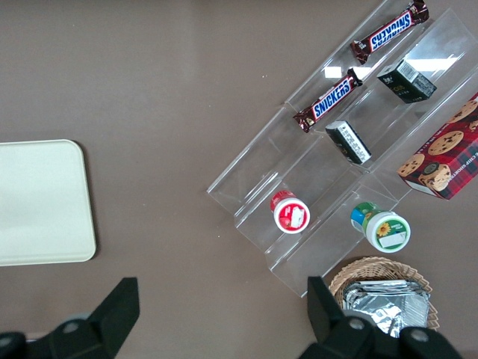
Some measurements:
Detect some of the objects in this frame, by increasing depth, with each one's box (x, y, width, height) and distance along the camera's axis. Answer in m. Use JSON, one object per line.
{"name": "green white round container", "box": [351, 202, 60, 51], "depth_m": 0.385}
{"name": "red white round container", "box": [270, 191, 40, 43], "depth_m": 0.401}
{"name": "chocolate bar", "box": [326, 121, 45, 44], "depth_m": 0.436}
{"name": "small black box", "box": [377, 60, 60, 43], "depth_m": 0.437}
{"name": "chocolate bar", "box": [294, 69, 68, 63], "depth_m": 0.499}
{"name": "clear plastic organizer", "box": [208, 0, 270, 295], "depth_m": 0.596}
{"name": "wicker basket", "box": [329, 257, 110, 74], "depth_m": 0.609}

